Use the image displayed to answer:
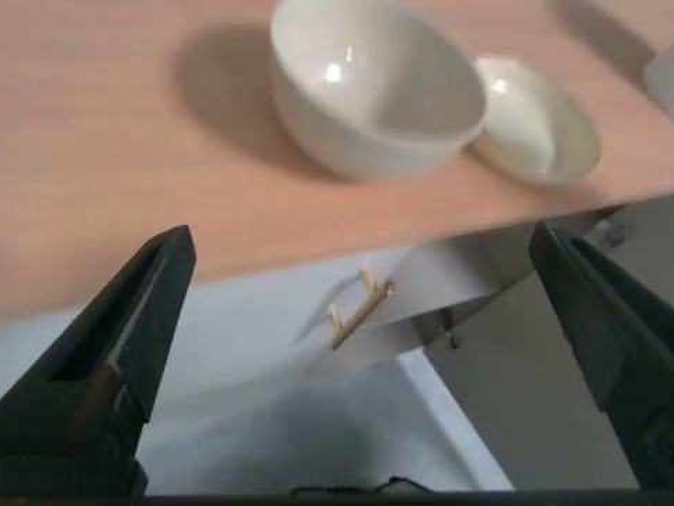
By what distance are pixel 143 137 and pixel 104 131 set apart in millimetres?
22

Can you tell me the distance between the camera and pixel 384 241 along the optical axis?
31.6 centimetres

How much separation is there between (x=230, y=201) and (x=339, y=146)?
0.076m

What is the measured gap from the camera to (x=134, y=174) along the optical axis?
27.2cm

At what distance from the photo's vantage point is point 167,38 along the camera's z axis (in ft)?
1.065

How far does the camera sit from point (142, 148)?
28.2 cm

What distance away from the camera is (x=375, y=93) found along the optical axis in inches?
14.24

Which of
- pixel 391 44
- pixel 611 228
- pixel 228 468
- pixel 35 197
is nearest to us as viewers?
pixel 35 197

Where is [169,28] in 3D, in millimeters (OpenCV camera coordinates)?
(-121, -162, 329)

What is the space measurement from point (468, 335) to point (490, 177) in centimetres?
61.6

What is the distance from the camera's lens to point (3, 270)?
8.88 inches

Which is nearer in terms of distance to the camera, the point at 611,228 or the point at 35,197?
the point at 35,197

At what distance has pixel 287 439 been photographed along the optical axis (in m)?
0.966

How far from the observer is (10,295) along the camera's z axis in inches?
8.76

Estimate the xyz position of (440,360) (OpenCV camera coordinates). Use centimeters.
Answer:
(23.4, 24.4, 103.7)

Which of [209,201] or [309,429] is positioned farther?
[309,429]

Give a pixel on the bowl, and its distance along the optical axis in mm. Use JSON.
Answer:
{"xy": [374, 85], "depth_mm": 361}

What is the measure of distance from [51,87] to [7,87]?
22 mm
